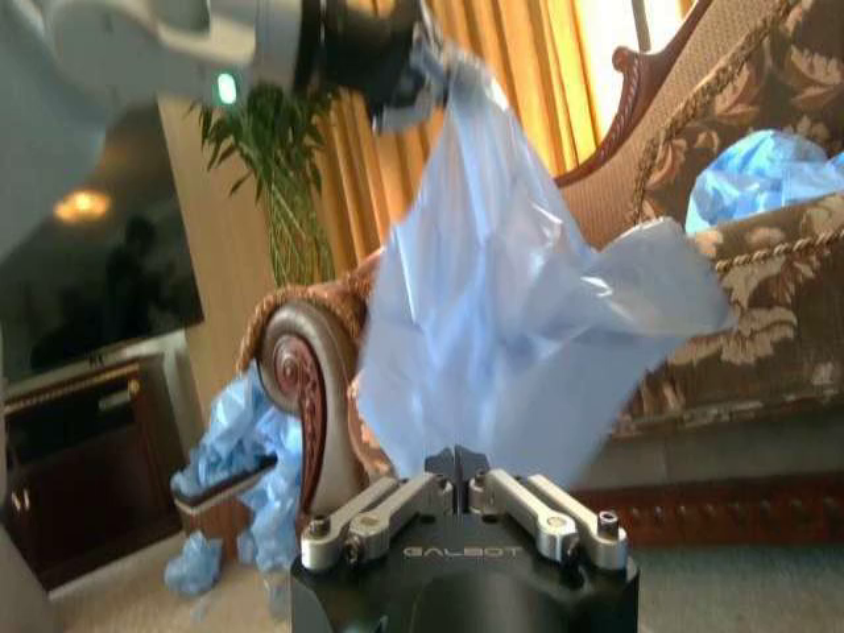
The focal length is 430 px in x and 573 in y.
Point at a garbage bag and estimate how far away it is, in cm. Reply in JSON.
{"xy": [191, 572], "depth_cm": 133.6}
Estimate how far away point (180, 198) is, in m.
2.27
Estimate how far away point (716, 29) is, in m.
1.38
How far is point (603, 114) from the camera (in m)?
2.04
